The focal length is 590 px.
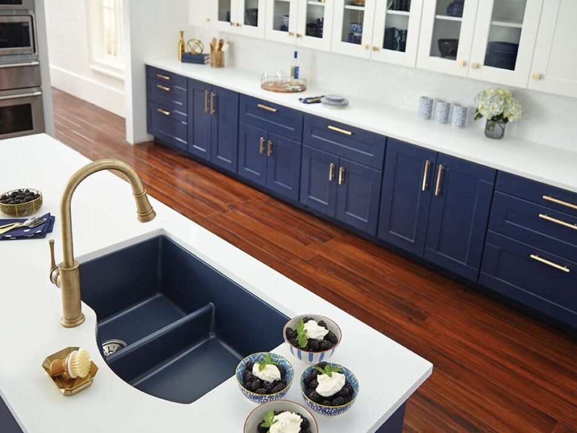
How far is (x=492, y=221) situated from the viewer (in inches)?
138

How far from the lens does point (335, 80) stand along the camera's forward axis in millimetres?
4956

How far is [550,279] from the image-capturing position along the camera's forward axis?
3.34 meters

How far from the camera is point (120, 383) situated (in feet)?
5.19

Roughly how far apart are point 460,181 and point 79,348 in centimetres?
260

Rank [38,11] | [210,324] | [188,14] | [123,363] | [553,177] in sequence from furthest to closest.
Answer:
1. [188,14]
2. [38,11]
3. [553,177]
4. [210,324]
5. [123,363]

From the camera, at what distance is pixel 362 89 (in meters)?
4.76

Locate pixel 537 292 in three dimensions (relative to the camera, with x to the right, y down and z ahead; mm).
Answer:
(1429, 436, 3406)

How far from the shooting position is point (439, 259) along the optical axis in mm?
3866

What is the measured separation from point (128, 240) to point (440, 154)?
2136 mm

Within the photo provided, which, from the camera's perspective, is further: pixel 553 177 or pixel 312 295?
pixel 553 177

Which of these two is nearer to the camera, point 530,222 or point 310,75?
point 530,222

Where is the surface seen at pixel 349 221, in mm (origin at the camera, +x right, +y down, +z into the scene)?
(451, 40, 4374)

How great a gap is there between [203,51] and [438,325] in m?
3.94

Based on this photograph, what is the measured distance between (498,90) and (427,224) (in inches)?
37.7

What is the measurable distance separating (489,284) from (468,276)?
5.8 inches

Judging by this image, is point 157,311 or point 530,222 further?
point 530,222

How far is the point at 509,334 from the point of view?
336 cm

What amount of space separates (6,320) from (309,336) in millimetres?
921

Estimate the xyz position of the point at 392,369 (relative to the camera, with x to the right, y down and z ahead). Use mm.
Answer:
(294, 431, 1678)

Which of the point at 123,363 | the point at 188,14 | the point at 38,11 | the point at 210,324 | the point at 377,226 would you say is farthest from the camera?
the point at 188,14

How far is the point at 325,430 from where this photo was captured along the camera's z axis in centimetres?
145

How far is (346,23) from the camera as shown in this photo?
4370 mm
